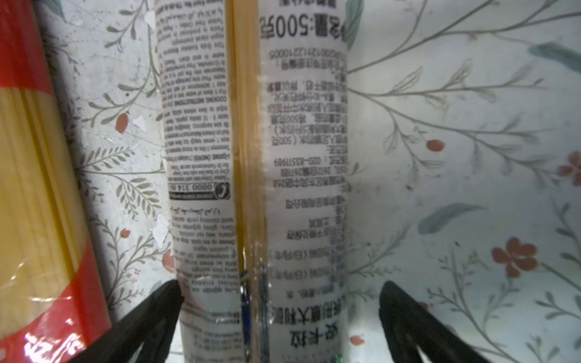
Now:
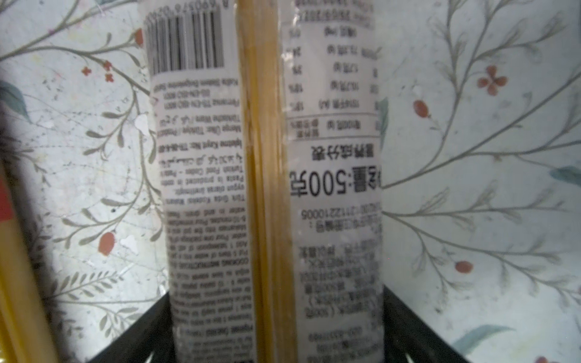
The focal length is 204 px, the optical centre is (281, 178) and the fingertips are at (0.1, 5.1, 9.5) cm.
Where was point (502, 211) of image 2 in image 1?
[476, 90]
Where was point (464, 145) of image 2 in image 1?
[439, 25]
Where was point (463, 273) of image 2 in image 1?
[434, 151]
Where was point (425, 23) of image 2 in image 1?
out of view
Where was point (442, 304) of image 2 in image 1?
[413, 182]
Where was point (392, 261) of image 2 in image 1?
[365, 139]
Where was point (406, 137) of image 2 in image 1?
[380, 19]
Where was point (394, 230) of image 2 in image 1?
[367, 110]
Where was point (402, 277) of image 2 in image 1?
[374, 154]
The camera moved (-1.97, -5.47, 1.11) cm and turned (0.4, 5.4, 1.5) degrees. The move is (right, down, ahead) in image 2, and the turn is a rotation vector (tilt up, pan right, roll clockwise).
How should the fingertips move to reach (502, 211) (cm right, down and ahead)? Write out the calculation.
In image 1: (476, 90)
Lens distortion: small
With the camera's turn undone = (476, 90) rotated by (-0.4, -5.4, -1.5) degrees = (440, 94)
Parallax in y = 94 − 211 = -117 px
Pixels from centre = 94 − 178 = -84 px
Depth = (focal length × move down − pixels from centre × move ahead) ÷ parallax = (204 × (-5.47) − (-84) × 1.11) ÷ (-117) = (-1115.88 − (-93.24)) ÷ (-117) = -1022.64 ÷ (-117) = 8.7 cm
Right of the camera = (x − centre x) × depth ÷ focal length = (502 − 281) × 8.7 ÷ 204 = 9.4 cm
Down from the camera = (y − centre y) × depth ÷ focal length = (211 − 178) × 8.7 ÷ 204 = 1.4 cm
Offset = (right, down, depth) − fingertips = (9.4, 1.4, 8.7) − (0.1, 5.1, 9.5) = (9.3, -3.7, -0.8) cm
Between the fingers? no
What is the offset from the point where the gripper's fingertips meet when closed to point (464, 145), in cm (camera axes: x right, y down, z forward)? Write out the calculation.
In image 1: (439, 25)
Lens distortion: small
With the camera's turn undone = (439, 25) rotated by (-0.4, -5.4, -1.5) degrees = (406, 33)
Parallax in y = 33 − 145 = -112 px
Pixels from centre = 33 − 178 = -145 px
Depth = (focal length × move down − pixels from centre × move ahead) ÷ parallax = (204 × (-5.47) − (-145) × 1.11) ÷ (-112) = (-1115.88 − (-160.95)) ÷ (-112) = -954.93 ÷ (-112) = 8.5 cm
Right of the camera = (x − centre x) × depth ÷ focal length = (464 − 281) × 8.5 ÷ 204 = 7.6 cm
Down from the camera = (y − centre y) × depth ÷ focal length = (145 − 178) × 8.5 ÷ 204 = -1.4 cm
Offset = (right, down, depth) − fingertips = (7.6, -1.4, 8.5) − (0.1, 5.1, 9.5) = (7.5, -6.5, -1.0) cm
Between the fingers? no
